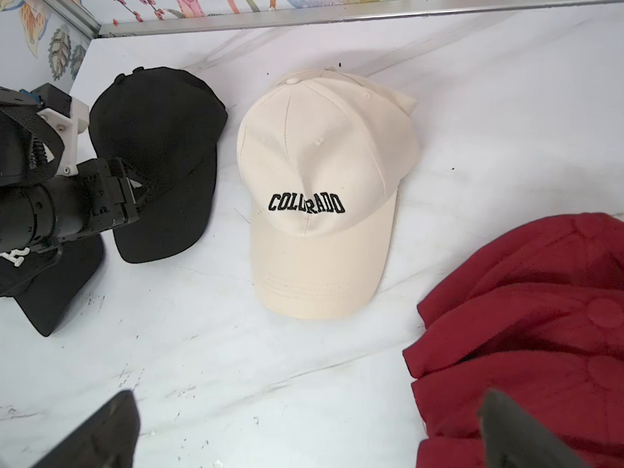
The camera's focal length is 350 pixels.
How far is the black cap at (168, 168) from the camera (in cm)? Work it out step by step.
Actual size ~ 23.4 cm
Edge pixels: (145, 69), (187, 247)
Size in pixels = sqrt((187 - 145)**2 + (247 - 69)**2) = 183 px
Depth = focal length * actual size / size in pixels = 350 * 23.4 / 183 = 44.8 cm
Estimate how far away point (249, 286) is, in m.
0.417
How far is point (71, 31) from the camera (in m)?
0.710
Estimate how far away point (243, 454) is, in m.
0.365
